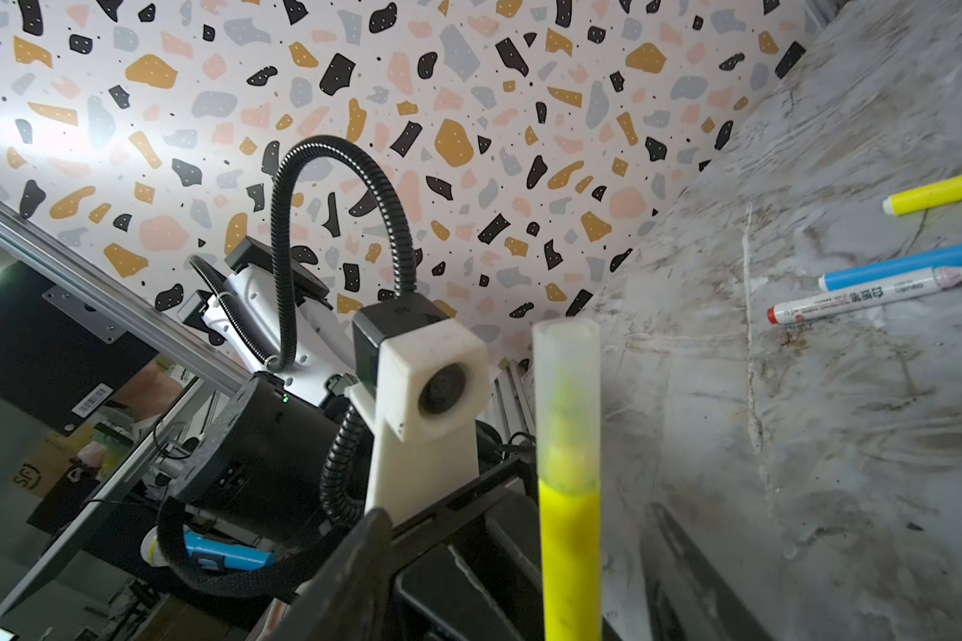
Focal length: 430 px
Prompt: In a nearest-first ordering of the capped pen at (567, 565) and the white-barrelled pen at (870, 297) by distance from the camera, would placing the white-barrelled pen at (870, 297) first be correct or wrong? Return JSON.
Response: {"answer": "wrong"}

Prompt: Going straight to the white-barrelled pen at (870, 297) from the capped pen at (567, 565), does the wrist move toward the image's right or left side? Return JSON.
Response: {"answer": "right"}

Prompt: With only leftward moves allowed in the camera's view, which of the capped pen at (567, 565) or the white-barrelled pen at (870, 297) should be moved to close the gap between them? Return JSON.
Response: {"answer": "the white-barrelled pen"}

